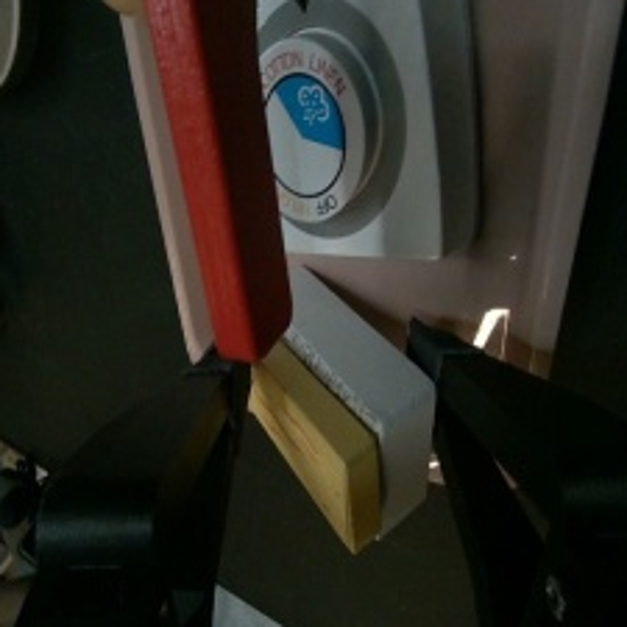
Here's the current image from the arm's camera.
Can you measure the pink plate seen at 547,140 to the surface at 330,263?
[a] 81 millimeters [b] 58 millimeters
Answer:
a
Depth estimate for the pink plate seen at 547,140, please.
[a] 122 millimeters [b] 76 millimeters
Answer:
a
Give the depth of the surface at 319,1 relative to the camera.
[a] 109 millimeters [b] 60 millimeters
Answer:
a
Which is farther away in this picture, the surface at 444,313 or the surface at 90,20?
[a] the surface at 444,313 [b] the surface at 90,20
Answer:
b
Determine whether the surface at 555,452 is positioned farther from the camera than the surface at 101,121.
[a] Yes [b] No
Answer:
b
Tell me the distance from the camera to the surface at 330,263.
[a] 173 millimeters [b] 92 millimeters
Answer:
a
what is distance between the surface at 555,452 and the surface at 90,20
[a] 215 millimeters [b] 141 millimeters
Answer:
a
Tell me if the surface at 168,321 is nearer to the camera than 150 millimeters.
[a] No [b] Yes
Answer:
a
